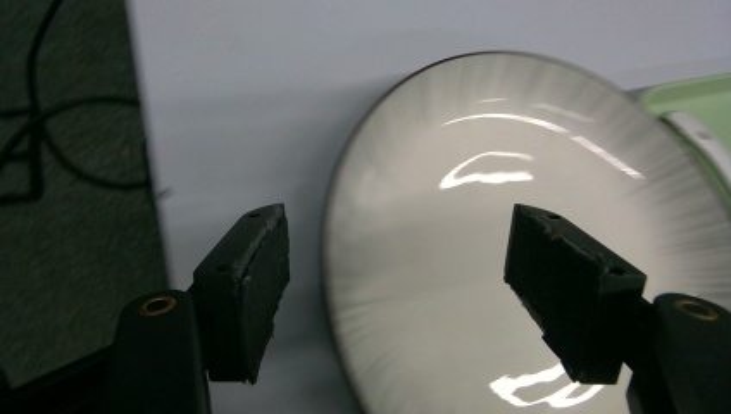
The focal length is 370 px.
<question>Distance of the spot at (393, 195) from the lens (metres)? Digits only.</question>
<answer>0.149</answer>
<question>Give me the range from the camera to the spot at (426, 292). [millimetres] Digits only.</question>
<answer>144</answer>
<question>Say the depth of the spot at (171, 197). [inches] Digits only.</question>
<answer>5.5</answer>
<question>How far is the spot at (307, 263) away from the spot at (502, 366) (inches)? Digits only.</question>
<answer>3.4</answer>
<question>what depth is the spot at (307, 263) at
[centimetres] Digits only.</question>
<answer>14.3</answer>
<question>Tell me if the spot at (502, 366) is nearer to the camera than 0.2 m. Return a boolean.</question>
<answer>true</answer>
